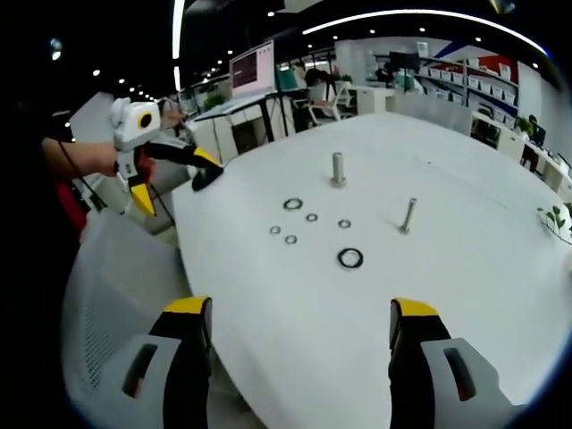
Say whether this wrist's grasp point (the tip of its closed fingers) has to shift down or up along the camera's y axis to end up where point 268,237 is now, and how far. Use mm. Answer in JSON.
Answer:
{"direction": "up", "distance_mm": 34}

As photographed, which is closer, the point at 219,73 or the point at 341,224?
the point at 341,224

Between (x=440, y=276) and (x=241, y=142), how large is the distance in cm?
252.6

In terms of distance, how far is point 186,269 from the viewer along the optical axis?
0.259 meters

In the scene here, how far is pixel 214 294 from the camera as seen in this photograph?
0.222m

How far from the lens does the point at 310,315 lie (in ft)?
0.611

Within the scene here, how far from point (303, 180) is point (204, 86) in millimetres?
4430

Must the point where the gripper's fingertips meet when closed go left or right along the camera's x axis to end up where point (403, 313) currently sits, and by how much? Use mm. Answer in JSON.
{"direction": "right", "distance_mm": 55}

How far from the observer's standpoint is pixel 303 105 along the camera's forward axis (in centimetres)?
222.8

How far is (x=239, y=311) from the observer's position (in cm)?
20.0

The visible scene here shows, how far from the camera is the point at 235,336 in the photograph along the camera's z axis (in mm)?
176

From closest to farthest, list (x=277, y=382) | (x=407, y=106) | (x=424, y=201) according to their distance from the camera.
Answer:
(x=277, y=382) < (x=424, y=201) < (x=407, y=106)

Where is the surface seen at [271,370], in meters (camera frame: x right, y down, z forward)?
(-0.021, 0.151, 0.144)

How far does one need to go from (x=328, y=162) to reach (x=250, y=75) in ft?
1.984

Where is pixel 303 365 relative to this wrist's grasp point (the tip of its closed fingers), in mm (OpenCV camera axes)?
(6, 82, 19)

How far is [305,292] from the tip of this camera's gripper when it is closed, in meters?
0.088

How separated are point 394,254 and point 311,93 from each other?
2386 mm

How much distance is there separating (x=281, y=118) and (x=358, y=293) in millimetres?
2302

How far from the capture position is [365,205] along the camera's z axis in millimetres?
309

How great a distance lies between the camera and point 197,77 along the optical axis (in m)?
2.924

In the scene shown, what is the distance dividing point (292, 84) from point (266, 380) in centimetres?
219.2

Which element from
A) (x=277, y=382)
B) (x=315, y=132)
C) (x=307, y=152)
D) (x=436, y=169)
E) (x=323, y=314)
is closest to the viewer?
(x=277, y=382)

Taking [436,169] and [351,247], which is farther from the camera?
[436,169]

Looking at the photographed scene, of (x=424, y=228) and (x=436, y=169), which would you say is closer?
(x=424, y=228)

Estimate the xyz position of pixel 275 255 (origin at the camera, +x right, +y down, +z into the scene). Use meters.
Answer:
(-0.024, 0.050, 0.259)

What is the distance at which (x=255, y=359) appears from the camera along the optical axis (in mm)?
154

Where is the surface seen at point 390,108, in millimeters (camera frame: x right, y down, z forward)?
(1691, -1920, 2576)
